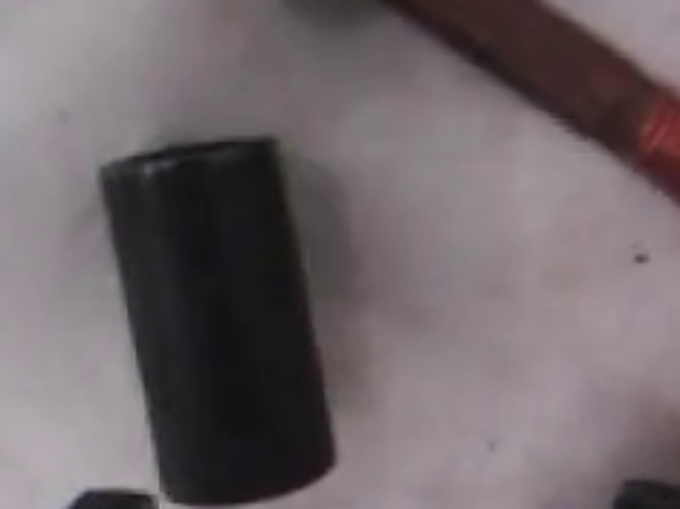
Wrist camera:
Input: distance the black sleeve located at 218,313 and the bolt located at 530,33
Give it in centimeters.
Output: About 4.2 cm.
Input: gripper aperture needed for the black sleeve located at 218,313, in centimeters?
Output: About 1.8 cm.
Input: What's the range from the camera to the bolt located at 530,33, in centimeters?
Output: About 14.3 cm.
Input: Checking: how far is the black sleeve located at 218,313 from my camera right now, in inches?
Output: About 5.4 in.
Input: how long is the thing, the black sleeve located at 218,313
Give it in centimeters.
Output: About 3.5 cm.
